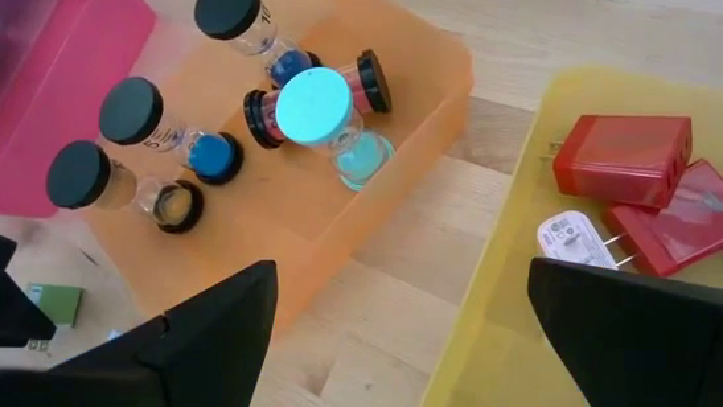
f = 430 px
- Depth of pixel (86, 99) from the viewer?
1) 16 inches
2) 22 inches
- 1)
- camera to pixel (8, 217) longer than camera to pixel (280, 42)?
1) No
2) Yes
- 2)
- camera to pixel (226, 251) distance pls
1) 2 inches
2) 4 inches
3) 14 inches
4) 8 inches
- 3)
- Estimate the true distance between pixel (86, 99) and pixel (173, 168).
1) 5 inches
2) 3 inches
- 1)
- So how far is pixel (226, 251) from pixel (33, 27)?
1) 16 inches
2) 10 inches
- 1)
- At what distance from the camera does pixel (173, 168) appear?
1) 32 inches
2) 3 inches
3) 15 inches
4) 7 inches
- 3)
